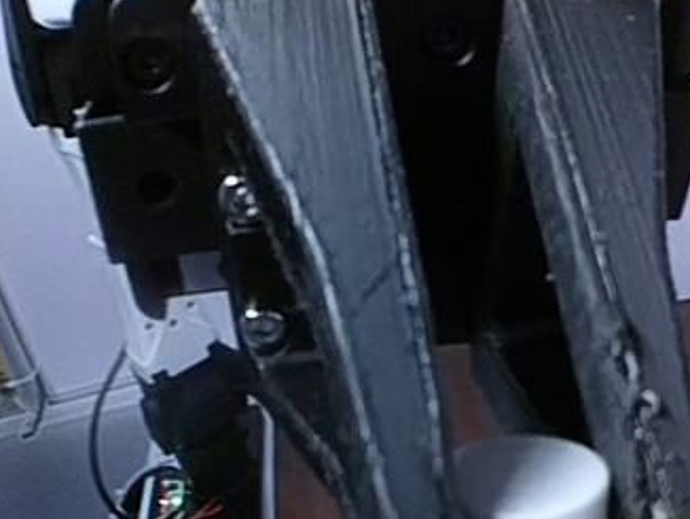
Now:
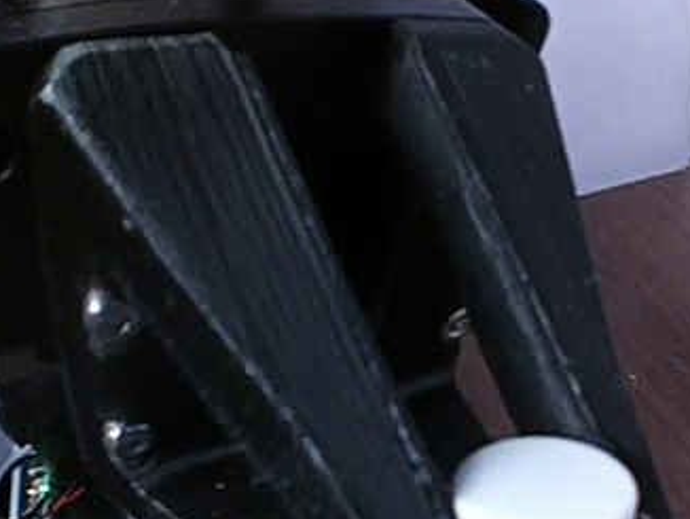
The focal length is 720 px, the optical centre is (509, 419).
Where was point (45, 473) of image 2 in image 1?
[180, 486]
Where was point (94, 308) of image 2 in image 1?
moved
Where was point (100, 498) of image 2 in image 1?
[238, 518]
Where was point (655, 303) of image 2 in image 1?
out of view
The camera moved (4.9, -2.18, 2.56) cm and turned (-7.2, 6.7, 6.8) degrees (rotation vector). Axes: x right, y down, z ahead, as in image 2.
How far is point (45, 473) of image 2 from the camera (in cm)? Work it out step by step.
Same point in image 1: (180, 486)
Lens distortion: too large to triangulate
Estimated depth ≈ 54.1 cm
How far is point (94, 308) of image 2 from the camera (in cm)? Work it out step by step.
Same point in image 1: it moved, so can't triangulate
Estimated depth ≈ 6.5 cm
